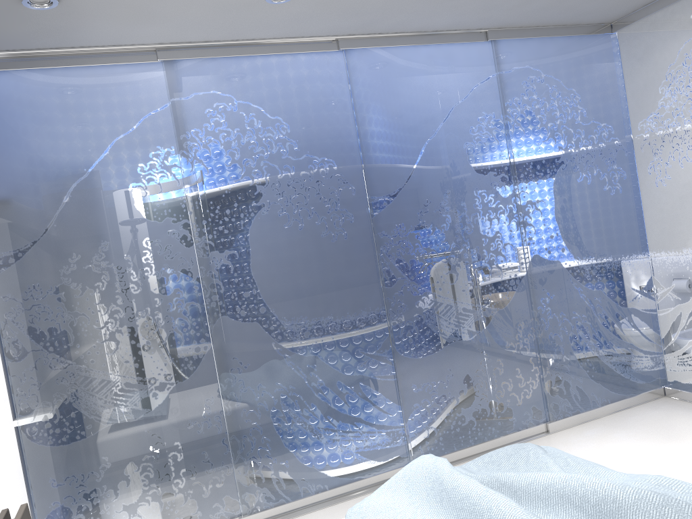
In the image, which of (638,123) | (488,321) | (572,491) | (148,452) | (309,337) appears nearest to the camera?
(572,491)

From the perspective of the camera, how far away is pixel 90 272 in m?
3.19

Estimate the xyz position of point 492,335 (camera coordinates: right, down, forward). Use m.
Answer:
(0.97, 0.50, 3.96)

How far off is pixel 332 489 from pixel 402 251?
1.50m

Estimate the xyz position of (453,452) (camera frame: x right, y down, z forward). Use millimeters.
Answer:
(688, 1239, 3849)

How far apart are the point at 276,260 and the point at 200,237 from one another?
1.48 feet

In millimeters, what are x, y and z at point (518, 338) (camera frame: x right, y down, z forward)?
(1162, 530, 4033)

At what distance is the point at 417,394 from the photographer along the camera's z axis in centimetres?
377

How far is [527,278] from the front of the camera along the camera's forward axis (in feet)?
13.3

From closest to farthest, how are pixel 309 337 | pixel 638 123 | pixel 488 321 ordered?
pixel 309 337 → pixel 488 321 → pixel 638 123

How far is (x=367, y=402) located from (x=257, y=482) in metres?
0.80

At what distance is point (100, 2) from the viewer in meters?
2.64

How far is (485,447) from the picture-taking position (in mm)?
3926

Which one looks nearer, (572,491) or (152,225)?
(572,491)

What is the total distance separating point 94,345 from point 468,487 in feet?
6.83

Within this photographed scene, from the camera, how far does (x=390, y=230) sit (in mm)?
3727

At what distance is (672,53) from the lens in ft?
12.8

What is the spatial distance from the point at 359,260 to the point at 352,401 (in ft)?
2.81

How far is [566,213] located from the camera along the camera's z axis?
4154mm

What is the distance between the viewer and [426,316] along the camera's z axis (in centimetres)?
380

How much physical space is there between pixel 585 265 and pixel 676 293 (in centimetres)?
66

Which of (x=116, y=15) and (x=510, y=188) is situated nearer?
(x=116, y=15)
